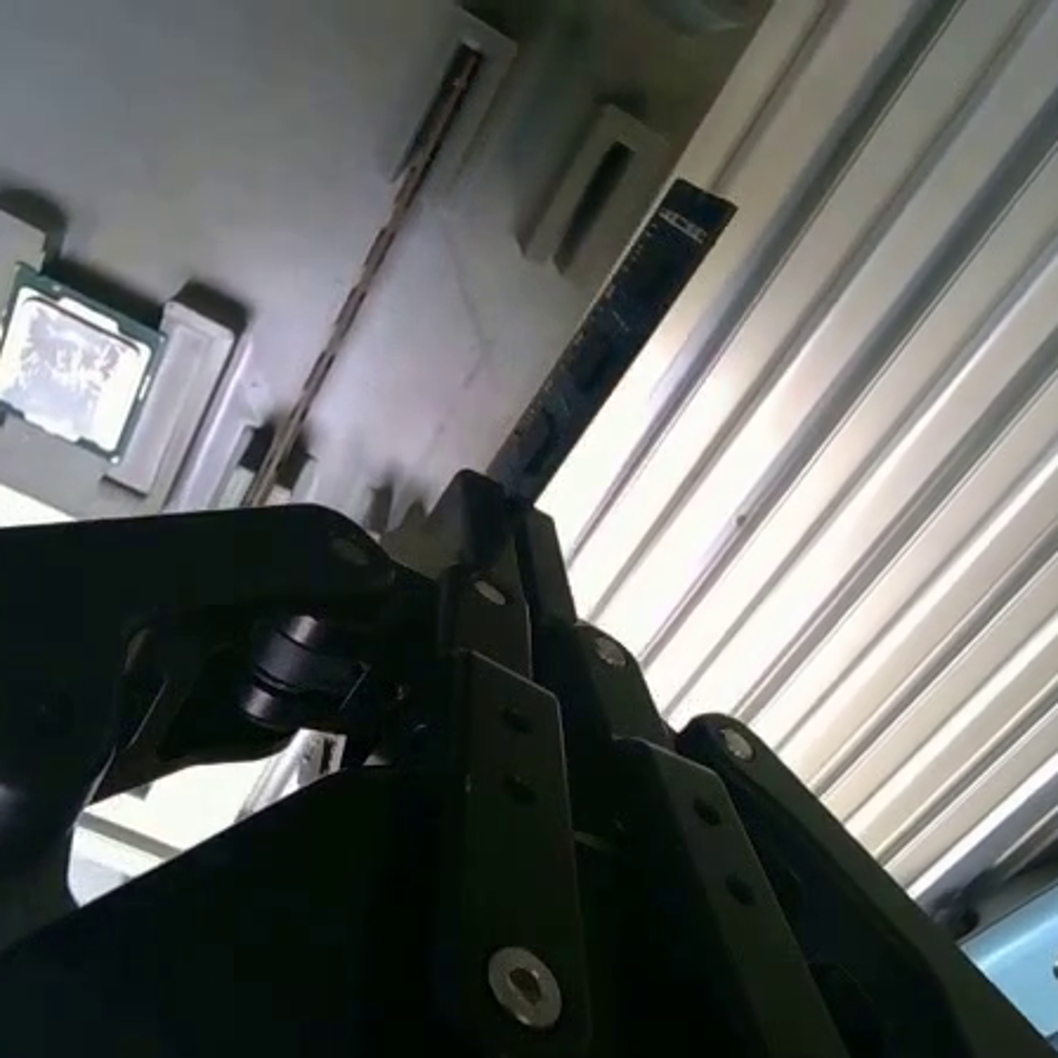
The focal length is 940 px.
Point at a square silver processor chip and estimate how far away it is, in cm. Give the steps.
Pixel: (69, 367)
Edge pixels: (1, 337), (146, 395)
Apparent size = sqrt((146 - 1)^2 + (395 - 337)^2) = 156 px
True size ≈ 3.6 cm
Distance from the camera = focal length * true size / apparent size = 940 * 3.6 / 156 = 21.7 cm
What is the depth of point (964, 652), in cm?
28.2
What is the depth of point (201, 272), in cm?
22.3
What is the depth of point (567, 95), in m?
0.20
